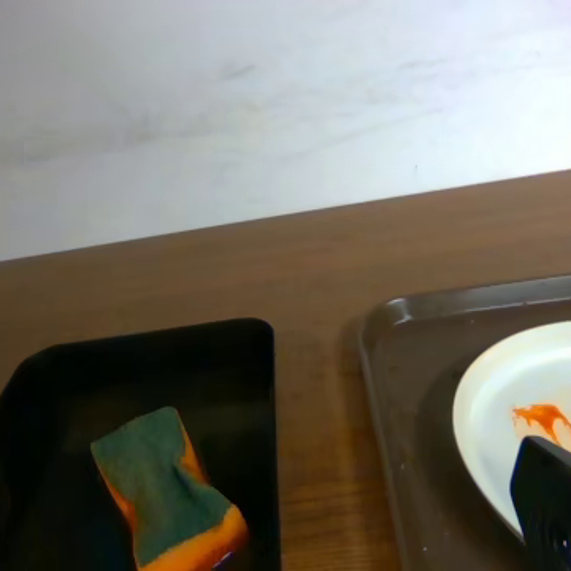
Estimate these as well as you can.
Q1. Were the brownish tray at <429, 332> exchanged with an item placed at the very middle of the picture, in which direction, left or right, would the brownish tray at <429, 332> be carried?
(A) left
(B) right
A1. A

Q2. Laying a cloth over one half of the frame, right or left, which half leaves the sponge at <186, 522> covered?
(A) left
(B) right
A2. A

